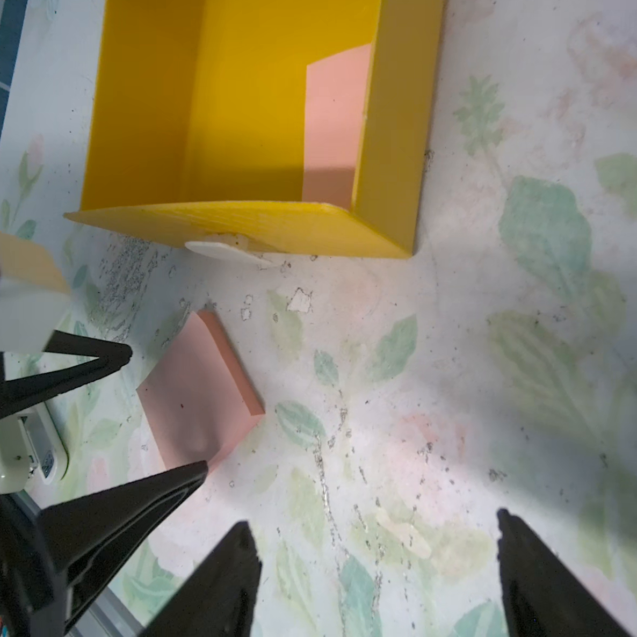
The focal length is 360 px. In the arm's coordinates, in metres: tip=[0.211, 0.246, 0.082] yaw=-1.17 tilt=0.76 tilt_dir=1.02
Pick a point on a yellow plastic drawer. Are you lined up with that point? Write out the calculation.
Yellow plastic drawer: at (196, 163)
Where the gripper would land if lowered vertically: (449, 471)
Gap right in the image ≈ -0.170 m
Gap up in the image ≈ 0.174 m
Image right, in the arm's axes = (cos(yaw), sin(yaw)) = (cos(-1.17), sin(-1.17)) = (0.390, -0.921)
Image up, in the arm's axes = (-sin(yaw), cos(yaw)) = (0.921, 0.390)
Move = gap right × image right + gap up × image up = -0.170 × (0.390, -0.921) + 0.174 × (0.921, 0.390) = (0.094, 0.224) m
New position = tip + move = (0.211, 0.246) + (0.094, 0.224) = (0.305, 0.470) m
Length of the move = √(0.094² + 0.224²) = 0.243 m
Lined up (within 0.02 m)? 0.243 ≥ 0.02, so no
